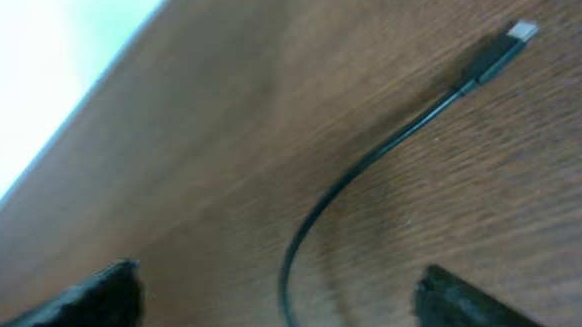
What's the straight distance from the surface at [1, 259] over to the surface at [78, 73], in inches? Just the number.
13.1

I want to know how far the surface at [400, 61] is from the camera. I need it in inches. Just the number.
5.9

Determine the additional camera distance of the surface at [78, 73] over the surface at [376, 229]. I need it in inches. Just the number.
4.1

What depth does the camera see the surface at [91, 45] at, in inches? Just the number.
9.5

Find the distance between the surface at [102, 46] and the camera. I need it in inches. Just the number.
9.7

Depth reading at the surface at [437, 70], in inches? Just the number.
5.6

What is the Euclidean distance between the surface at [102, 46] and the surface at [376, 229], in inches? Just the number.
9.6

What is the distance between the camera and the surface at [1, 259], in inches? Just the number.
16.6

